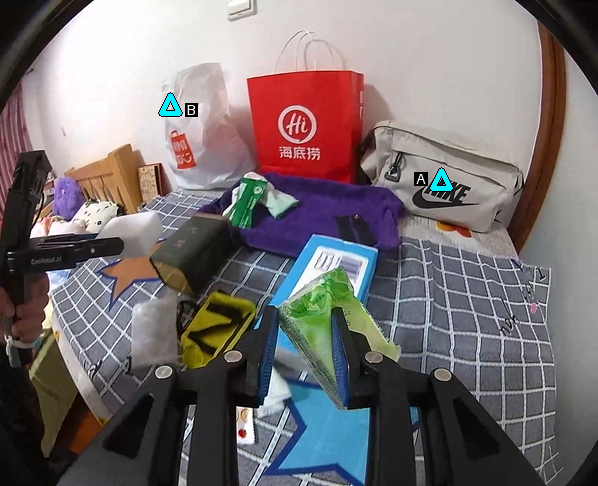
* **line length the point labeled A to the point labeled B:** 60cm
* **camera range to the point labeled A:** 36cm
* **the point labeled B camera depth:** 38cm
